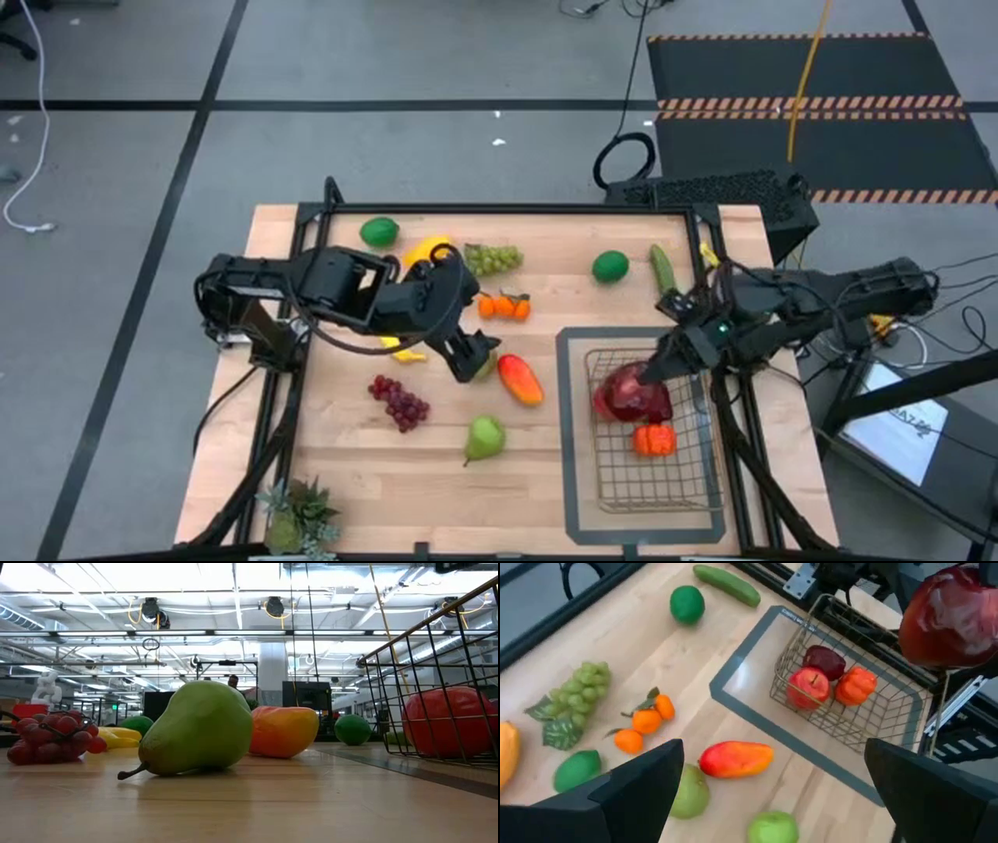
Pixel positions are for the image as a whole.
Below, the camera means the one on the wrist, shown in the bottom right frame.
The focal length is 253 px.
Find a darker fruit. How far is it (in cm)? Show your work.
Pixel: (825, 661)
Endpoints: (806, 651), (843, 671)
Apparent span = √((843 - 806)² + (671 - 651)²) = 42 px
True span ≈ 8.3 cm
Distance = focal length · true span / apparent span = 253 · 8.3 / 42 = 50.0 cm
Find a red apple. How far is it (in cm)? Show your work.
Pixel: (810, 687)
Endpoints: (791, 705), (823, 673)
Apparent span = √((823 - 791)² + (705 - 673)²) = 45 px
True span ≈ 8.1 cm
Distance = focal length · true span / apparent span = 253 · 8.1 / 45 = 45.5 cm
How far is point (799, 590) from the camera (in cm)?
59.4
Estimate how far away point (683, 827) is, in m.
0.390
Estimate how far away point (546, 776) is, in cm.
37.6
